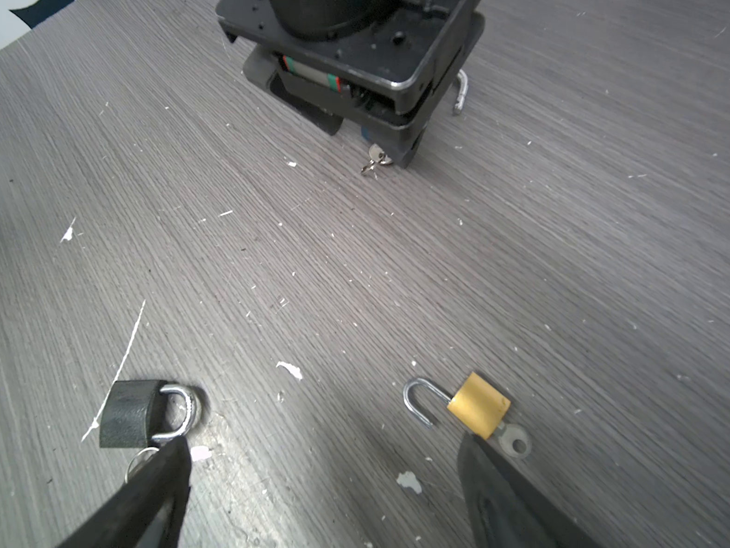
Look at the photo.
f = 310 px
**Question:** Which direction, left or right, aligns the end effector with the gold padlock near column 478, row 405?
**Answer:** From the hand's current position, the gold padlock near column 478, row 405 is to the right.

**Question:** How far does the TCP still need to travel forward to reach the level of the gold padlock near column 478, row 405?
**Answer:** The forward distance from the fingertips along the approach axis to the gold padlock near column 478, row 405 is 3.7 cm.

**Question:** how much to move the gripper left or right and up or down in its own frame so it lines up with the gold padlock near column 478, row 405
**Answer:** The sideways and vertical offset from the gripper's axis to the gold padlock near column 478, row 405 is 6.9 cm to the right and 2.5 cm down.

